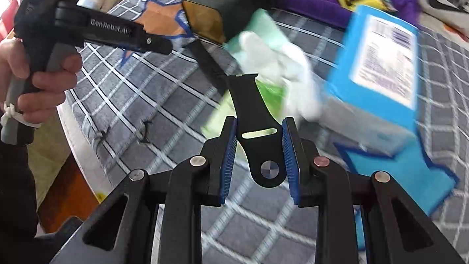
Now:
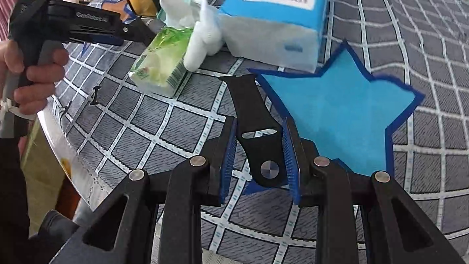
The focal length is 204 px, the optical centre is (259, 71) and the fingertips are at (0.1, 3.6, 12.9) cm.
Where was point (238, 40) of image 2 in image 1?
[335, 118]
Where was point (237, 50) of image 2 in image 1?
[327, 123]
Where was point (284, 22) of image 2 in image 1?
[391, 120]
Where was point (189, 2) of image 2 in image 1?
[274, 47]
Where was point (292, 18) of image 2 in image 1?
[397, 118]
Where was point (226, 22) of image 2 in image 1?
[333, 103]
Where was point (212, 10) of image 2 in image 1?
[318, 84]
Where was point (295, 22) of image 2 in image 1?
[400, 122]
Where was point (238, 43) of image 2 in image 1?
[334, 120]
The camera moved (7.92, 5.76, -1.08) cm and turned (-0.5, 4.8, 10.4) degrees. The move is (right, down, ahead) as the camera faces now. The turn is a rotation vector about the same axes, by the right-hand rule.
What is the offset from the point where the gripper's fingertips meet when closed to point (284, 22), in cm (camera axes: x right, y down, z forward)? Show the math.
Same point in image 1: (391, 120)
Lens distortion: too large to triangulate
Depth by eye ~ 15.3 cm
Right of the camera = (x - centre x) * depth / focal length = (284 - 259) * 15.3 / 204 = 1.9 cm
Down from the camera = (y - centre y) * depth / focal length = (22 - 71) * 15.3 / 204 = -3.7 cm
Offset = (right, down, depth) - fingertips = (1.9, -3.7, 15.3) - (0.1, 3.6, 12.9) = (1.8, -7.3, 2.4) cm
Would the fingertips close on that exact spot? no
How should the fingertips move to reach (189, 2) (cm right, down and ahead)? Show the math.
Same point in image 1: (274, 47)
Lens distortion: too large to triangulate
Depth by eye ~ 22.2 cm
Right of the camera ~ -8.4 cm
Down from the camera ~ -8.2 cm
Offset = (right, down, depth) - fingertips = (-8.4, -8.2, 22.2) - (0.1, 3.6, 12.9) = (-8.5, -11.8, 9.3) cm
Would the fingertips close on that exact spot? no
